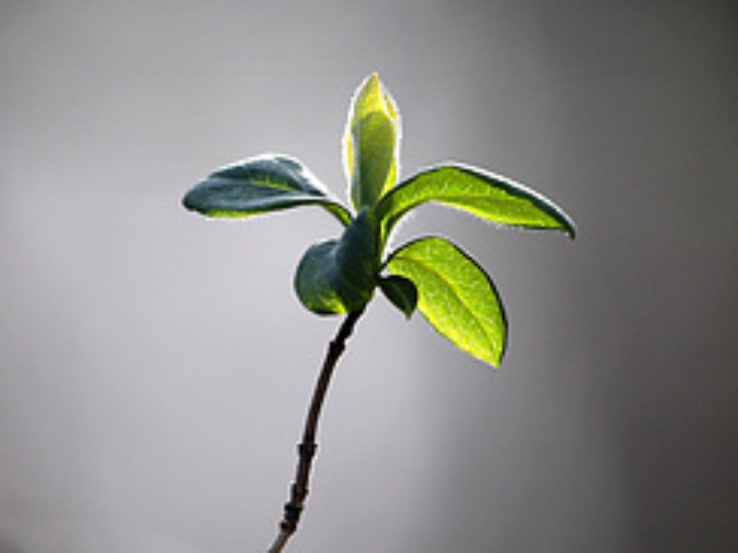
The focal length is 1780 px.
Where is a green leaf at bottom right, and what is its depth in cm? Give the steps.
Location: (455, 294)
Endpoints: (409, 243), (503, 355)
Span in pixels = sqrt((503 - 409)^2 + (355 - 243)^2) = 146 px
True span ≈ 2.1 cm
Depth = focal length * true span / span in pixels = 1780 * 2.1 / 146 = 25.6 cm
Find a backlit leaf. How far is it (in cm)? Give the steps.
Location: (473, 197)
Endpoints: (385, 194), (564, 210)
Span in pixels = sqrt((564 - 385)^2 + (210 - 194)^2) = 180 px
True span ≈ 2.6 cm
Depth = focal length * true span / span in pixels = 1780 * 2.6 / 180 = 25.7 cm
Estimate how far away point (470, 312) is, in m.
0.258
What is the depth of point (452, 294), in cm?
25.8
